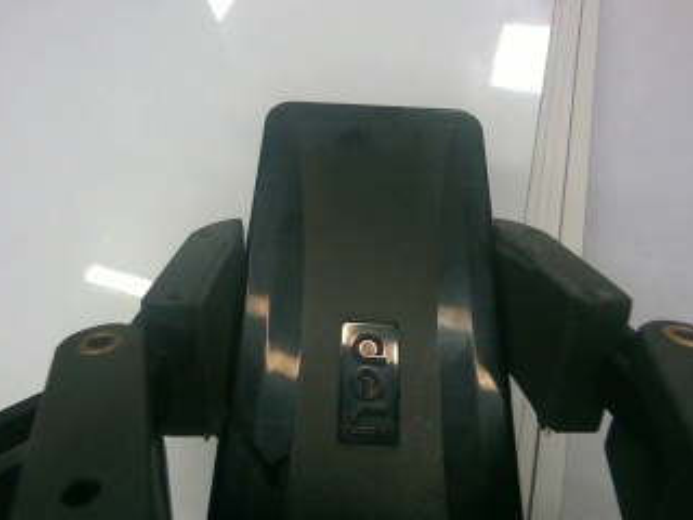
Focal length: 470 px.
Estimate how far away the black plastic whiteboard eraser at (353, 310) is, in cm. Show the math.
Actual size: about 4.4 cm
Opposite edges: (247, 310), (497, 310)
Size in pixels = 497 - 247 = 250 px
Distance from the camera = focal length * actual size / size in pixels = 470 * 4.4 / 250 = 8.3 cm
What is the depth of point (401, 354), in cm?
7.8
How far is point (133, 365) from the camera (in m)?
0.06
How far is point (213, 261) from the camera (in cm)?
8.1
